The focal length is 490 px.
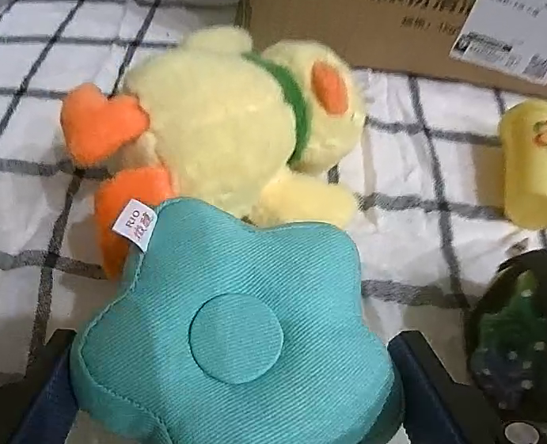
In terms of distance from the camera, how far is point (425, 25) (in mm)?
245

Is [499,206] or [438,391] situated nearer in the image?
[438,391]

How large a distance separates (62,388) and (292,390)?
0.050m

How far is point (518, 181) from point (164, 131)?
161mm

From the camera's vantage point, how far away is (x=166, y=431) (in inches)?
3.66

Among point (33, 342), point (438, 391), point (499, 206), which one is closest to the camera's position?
point (438, 391)

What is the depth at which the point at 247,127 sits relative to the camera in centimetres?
16.9

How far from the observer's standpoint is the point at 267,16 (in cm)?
24.4

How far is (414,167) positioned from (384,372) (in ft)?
0.492

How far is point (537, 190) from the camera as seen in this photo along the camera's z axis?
0.666 ft

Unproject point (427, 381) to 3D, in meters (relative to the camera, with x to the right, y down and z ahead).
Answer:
(0.032, 0.033, 0.095)

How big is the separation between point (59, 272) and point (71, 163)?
5.9 centimetres

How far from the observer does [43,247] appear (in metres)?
0.184

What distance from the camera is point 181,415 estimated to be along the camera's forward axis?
0.310 ft

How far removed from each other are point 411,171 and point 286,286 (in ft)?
0.471

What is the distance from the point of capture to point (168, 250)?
0.111 m

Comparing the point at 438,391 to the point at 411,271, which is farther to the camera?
the point at 411,271

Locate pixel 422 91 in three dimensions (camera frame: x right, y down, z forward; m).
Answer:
(0.088, -0.076, 0.272)

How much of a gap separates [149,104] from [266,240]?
7.3 centimetres

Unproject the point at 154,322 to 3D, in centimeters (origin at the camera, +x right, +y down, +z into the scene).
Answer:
(-2.6, 2.2, 10.3)

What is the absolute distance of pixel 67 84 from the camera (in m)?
0.247

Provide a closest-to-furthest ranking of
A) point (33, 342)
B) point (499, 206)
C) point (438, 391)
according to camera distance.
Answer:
1. point (438, 391)
2. point (33, 342)
3. point (499, 206)

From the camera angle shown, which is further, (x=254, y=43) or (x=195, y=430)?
(x=254, y=43)
